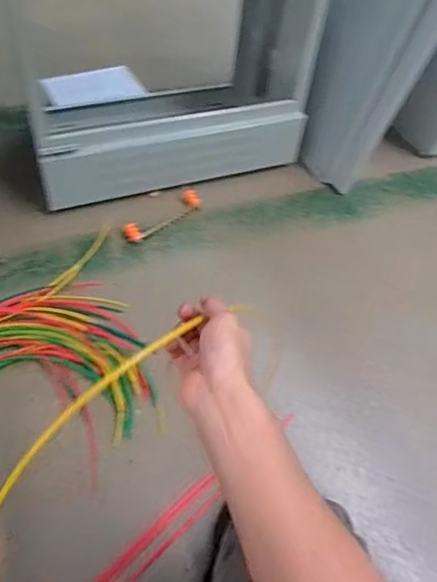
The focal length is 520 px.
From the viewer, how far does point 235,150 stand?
136.9cm

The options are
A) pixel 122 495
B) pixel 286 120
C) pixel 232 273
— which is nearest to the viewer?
pixel 122 495

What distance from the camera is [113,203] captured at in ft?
4.28

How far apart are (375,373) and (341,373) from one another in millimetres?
72

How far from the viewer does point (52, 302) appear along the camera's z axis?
108.4cm

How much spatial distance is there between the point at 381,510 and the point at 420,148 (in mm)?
1124

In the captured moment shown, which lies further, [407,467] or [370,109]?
[370,109]

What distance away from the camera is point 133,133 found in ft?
4.04

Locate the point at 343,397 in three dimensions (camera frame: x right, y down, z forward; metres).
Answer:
(0.250, 0.205, 1.054)

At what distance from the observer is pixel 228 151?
4.483 feet

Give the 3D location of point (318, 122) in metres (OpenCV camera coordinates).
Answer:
(0.273, -0.460, 1.345)

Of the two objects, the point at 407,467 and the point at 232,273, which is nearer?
the point at 407,467

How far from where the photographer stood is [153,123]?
48.85 inches

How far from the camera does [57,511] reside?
2.864 ft

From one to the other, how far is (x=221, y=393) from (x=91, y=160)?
0.93m

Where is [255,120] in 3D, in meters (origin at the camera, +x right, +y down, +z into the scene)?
(0.101, -0.462, 1.339)

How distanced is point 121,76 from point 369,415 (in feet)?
4.51

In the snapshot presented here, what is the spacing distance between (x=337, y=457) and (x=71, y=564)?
1.543ft

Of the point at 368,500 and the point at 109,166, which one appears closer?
the point at 368,500

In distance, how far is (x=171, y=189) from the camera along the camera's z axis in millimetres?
1369

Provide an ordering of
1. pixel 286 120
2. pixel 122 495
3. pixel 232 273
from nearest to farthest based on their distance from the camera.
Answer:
pixel 122 495, pixel 232 273, pixel 286 120

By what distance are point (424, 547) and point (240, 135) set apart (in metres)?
0.99

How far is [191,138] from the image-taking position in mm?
1316
